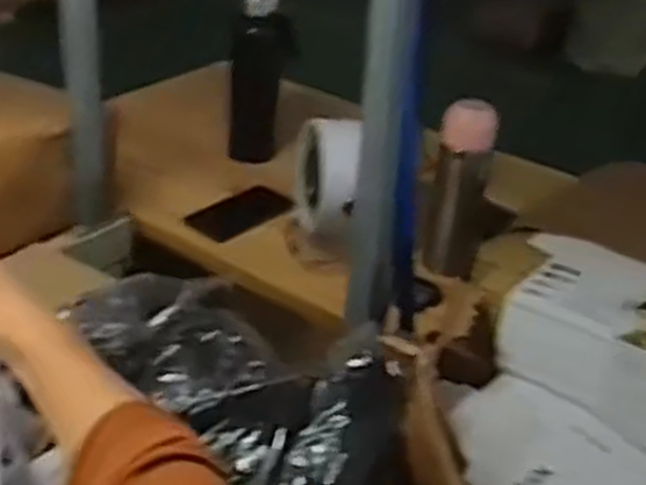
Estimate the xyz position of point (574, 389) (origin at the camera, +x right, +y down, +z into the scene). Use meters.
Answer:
(0.209, 0.122, 0.792)

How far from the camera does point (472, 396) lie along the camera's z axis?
2.628 feet

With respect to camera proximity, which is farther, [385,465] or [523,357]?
[523,357]

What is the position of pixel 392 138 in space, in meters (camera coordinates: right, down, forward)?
(0.061, -0.093, 0.822)

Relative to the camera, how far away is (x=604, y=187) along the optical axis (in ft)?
3.606

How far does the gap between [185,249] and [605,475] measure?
2.050 ft

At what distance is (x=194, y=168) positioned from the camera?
1385mm

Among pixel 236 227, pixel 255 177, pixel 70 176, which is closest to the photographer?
pixel 70 176

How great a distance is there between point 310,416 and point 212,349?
0.358 feet

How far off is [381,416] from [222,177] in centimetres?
68.4

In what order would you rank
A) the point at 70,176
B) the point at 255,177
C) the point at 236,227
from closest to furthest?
the point at 70,176 < the point at 236,227 < the point at 255,177

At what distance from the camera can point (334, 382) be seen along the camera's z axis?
754 mm

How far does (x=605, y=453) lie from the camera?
2.492 ft

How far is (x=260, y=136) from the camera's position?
4.524 feet

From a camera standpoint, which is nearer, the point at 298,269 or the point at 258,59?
the point at 298,269

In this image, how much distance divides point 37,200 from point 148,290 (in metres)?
0.324

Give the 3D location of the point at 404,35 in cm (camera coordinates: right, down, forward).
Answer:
(6.9, -17.7, 77.9)

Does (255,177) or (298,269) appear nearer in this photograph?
(298,269)

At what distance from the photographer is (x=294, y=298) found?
3.661ft

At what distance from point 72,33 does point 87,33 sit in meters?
0.018

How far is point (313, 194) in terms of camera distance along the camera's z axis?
113.4 cm

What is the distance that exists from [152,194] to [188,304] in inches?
19.00

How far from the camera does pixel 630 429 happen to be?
0.745 meters
